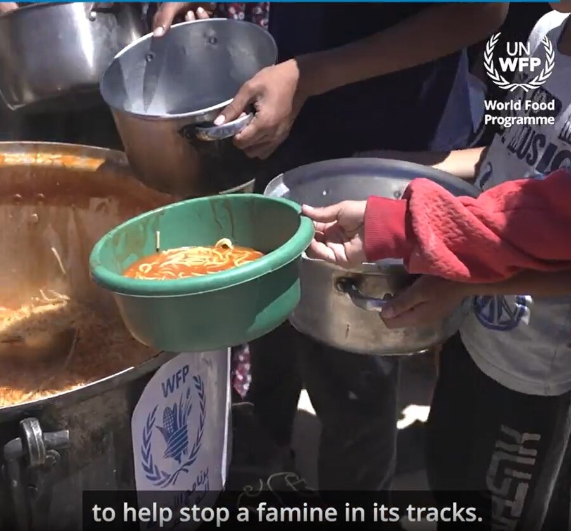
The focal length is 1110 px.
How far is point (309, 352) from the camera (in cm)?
181.5
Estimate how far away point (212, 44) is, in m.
1.69
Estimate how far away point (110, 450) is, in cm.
149.1
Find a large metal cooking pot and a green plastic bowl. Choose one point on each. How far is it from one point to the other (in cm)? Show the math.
Large metal cooking pot: pixel (370, 284), depth ≈ 142.9 cm
Green plastic bowl: pixel (215, 293), depth ≈ 130.2 cm
Difference across the image ≈ 19.2 cm
Depth difference = 142.9 − 130.2 = 12.7 cm
Distance = √(difference across the image² + depth difference²) = √(19.2² + 12.7²) = 23.0 cm
